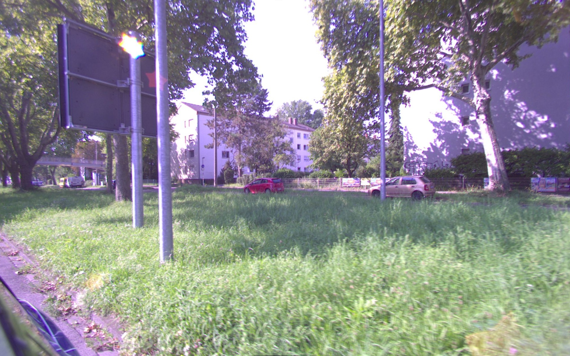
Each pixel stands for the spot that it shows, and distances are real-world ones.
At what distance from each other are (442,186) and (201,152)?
4070 cm

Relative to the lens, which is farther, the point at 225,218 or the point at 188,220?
the point at 188,220

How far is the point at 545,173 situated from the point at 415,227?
1978 cm

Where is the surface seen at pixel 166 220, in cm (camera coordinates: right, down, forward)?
(-296, 110, 769)

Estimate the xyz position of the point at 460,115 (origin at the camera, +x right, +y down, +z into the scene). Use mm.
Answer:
(15782, -5217, 25975)

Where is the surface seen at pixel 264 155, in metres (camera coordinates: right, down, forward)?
(-2.16, -2.95, 41.12)

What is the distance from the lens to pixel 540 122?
2239 cm

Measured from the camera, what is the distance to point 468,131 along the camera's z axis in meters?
25.6

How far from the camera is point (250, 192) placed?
13.3 meters

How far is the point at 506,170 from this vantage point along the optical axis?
16.5 meters

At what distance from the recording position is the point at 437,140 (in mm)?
27271

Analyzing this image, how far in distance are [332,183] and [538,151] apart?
15780 mm

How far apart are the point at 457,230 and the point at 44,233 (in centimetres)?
847

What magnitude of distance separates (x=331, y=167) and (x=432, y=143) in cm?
1976

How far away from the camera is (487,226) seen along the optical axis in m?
4.94

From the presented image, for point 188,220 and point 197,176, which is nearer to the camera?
point 188,220

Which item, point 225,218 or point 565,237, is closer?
point 565,237

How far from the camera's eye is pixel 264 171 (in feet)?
129

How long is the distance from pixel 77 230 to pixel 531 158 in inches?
952

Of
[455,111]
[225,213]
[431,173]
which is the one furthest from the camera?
[455,111]

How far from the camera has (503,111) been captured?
78.6 ft

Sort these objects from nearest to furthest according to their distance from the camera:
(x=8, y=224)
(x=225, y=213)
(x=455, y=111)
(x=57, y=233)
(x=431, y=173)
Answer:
(x=57, y=233) → (x=225, y=213) → (x=8, y=224) → (x=431, y=173) → (x=455, y=111)

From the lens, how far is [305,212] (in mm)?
7146
